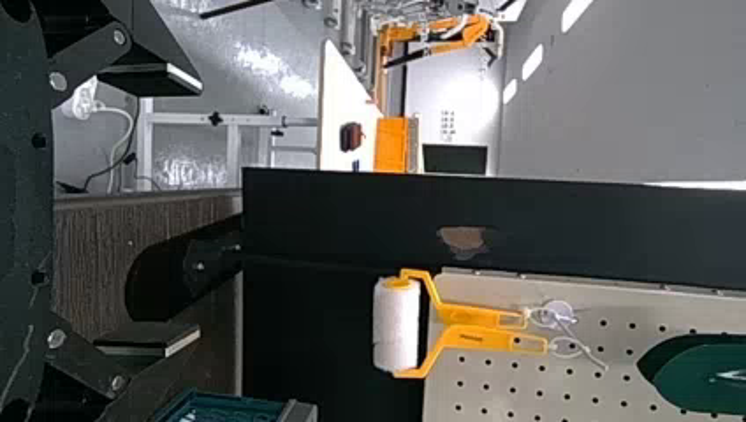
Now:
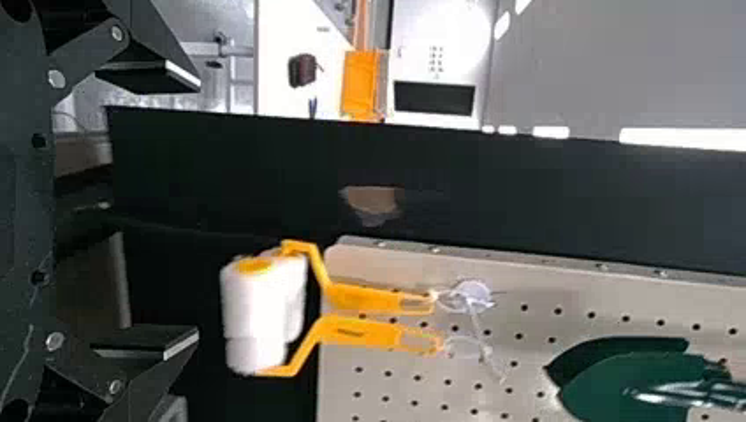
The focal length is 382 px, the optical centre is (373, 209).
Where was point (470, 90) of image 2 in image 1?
[483, 150]
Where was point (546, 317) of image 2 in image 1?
[623, 330]
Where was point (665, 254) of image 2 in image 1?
[718, 276]
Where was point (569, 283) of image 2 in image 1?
[639, 301]
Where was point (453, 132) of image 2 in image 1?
[527, 182]
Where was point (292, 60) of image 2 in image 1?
[343, 128]
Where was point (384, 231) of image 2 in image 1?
[473, 263]
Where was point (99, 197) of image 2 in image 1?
[234, 240]
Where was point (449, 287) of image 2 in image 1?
[539, 306]
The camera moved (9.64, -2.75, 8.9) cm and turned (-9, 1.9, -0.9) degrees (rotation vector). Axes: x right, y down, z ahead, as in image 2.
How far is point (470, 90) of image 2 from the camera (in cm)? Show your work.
Match in image 1: (483, 150)
Lens distortion: small
Without the rotation = (483, 150) rotated by (9, -1.9, 0.9) degrees = (475, 89)
Disparity in x = 475 − 470 = 5 px, too small to triangulate
Depth ≈ 472.9 cm
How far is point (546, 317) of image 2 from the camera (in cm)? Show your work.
Match in image 1: (623, 330)
Lens distortion: small
Without the rotation = (623, 330) rotated by (9, -1.9, 0.9) degrees = (595, 268)
Disparity in x = 595 − 546 = 49 px
Pixels from centre = 595 − 373 = 222 px
Depth = (focal length × move right − pixels from centre × move ahead) ÷ disparity = (382 × 9.64 − 222 × 8.9) ÷ 49 = (3682.48 − 1975.8) ÷ 49 = 1706.68 ÷ 49 = 34.8 cm
